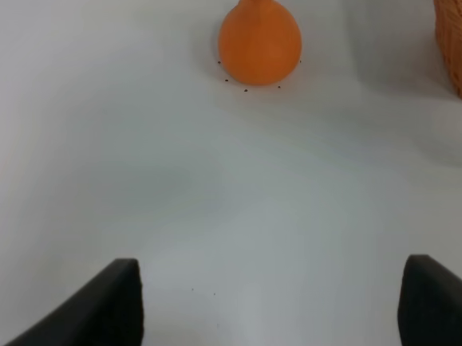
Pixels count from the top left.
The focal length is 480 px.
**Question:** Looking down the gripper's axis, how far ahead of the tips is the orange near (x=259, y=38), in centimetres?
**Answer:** It's 35.2cm.

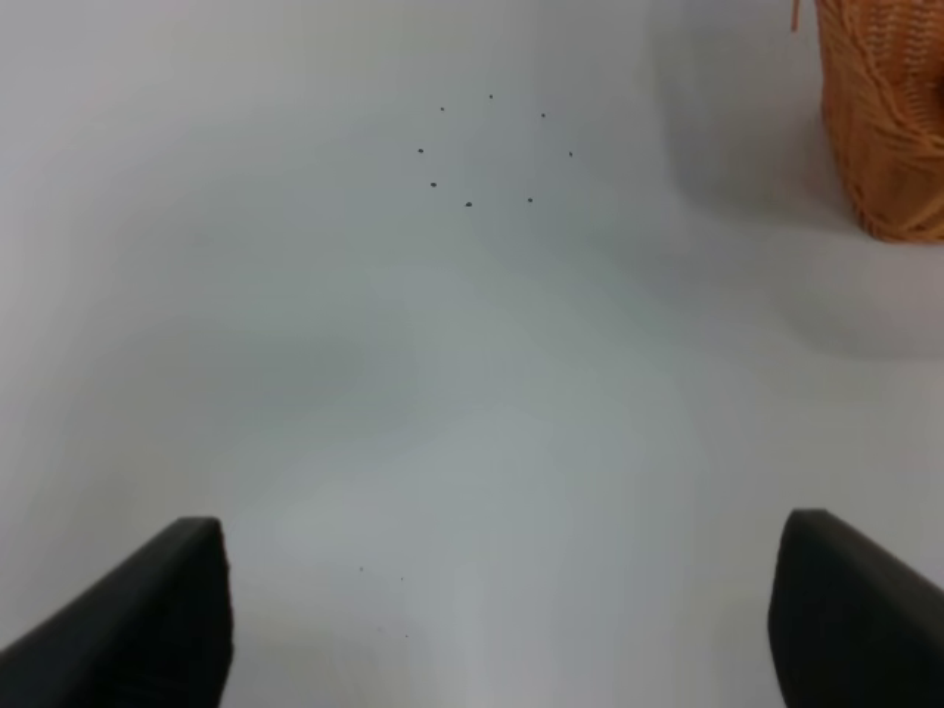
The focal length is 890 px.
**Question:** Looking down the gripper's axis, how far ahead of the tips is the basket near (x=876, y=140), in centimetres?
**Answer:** It's 32.7cm.

